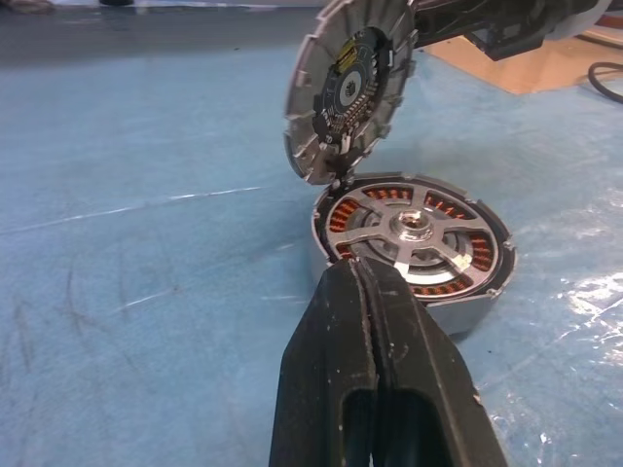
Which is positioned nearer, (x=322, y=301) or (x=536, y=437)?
(x=322, y=301)

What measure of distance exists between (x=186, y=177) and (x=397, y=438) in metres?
0.220

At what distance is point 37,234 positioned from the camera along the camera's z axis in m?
0.201

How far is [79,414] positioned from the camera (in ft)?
0.445

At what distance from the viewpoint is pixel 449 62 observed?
1.445 ft

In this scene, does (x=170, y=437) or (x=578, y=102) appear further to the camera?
(x=578, y=102)

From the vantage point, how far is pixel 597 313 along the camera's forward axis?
0.606 feet

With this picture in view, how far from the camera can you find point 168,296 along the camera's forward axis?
176mm

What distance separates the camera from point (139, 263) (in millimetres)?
190

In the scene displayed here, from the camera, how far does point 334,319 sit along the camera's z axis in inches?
2.78

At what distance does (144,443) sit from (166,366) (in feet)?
0.094

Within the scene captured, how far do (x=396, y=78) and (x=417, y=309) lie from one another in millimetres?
156

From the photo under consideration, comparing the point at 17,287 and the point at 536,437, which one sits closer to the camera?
the point at 536,437

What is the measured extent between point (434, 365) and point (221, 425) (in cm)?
10.0

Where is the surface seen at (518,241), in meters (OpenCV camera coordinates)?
(0.119, 0.002, 0.221)

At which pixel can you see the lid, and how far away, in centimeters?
(350, 92), 17.4 centimeters

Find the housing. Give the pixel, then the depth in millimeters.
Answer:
(468,292), 155 millimeters

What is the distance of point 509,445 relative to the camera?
0.136 meters

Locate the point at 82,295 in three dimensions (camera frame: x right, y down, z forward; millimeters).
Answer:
(-104, 26, 174)
